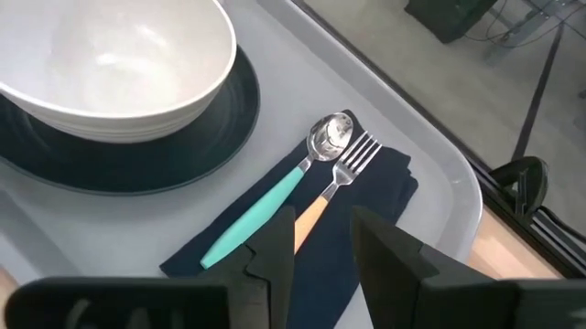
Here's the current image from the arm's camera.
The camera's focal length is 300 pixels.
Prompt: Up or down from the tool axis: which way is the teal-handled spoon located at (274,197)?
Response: Down

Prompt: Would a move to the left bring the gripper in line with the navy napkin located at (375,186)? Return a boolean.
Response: False

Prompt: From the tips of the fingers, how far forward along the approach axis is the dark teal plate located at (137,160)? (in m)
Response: 0.106 m

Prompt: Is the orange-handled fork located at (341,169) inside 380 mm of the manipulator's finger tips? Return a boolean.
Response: True

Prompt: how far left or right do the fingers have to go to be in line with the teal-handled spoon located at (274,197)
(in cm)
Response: Left 2.7 cm

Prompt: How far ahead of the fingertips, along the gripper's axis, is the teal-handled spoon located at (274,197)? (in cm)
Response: 11.7 cm

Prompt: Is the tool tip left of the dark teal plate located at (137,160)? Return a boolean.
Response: False

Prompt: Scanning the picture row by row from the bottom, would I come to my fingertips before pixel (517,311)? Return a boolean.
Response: False

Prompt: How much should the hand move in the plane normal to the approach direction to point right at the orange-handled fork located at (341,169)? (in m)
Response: Right 0.034 m and down 0.047 m

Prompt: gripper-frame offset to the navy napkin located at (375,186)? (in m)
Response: Right 0.067 m, down 0.062 m and forward 0.163 m

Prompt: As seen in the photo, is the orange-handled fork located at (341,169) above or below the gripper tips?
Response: Above

